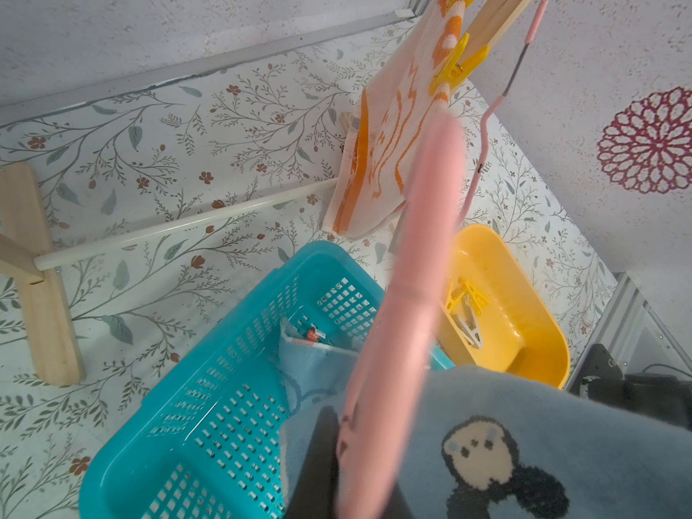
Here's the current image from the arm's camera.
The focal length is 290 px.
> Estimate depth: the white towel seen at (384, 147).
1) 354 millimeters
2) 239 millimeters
1
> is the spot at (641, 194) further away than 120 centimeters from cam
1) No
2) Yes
1
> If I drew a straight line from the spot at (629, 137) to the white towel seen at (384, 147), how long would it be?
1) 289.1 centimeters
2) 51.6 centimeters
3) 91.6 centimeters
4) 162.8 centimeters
2
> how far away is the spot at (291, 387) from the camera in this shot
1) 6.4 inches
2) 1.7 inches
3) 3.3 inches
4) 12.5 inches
4
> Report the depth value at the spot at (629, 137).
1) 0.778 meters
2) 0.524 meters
2
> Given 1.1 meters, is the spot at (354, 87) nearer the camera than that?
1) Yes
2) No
1
